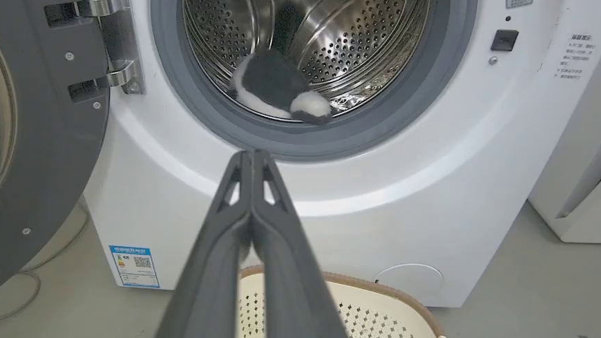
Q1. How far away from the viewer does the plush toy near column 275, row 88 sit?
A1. 54.0 cm.

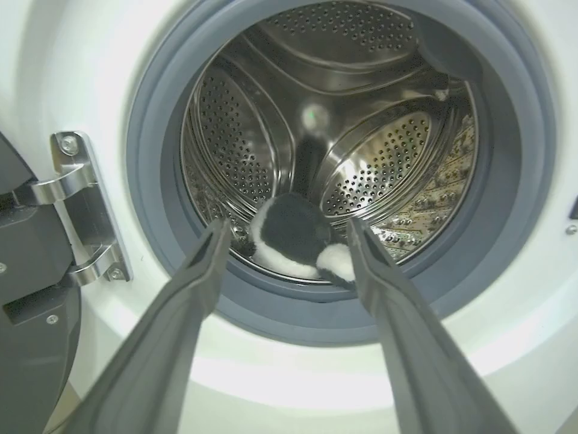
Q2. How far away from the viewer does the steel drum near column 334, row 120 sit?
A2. 59.6 cm.

